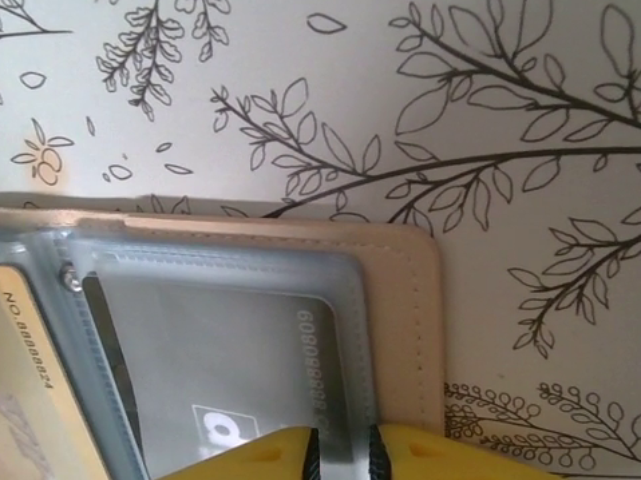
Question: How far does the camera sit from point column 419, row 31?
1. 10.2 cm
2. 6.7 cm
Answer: 2

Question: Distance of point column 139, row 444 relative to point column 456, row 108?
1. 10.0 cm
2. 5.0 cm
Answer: 1

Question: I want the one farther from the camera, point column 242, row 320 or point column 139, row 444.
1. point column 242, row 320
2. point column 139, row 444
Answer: 2

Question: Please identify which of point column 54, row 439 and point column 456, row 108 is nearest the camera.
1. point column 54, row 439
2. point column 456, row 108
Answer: 2

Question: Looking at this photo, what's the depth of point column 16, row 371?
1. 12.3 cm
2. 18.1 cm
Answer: 1

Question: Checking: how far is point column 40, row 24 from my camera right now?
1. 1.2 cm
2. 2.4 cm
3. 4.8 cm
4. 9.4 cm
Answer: 4

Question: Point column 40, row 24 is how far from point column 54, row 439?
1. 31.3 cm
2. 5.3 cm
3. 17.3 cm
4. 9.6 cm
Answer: 4

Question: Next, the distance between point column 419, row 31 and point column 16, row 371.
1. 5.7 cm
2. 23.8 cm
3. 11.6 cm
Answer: 3

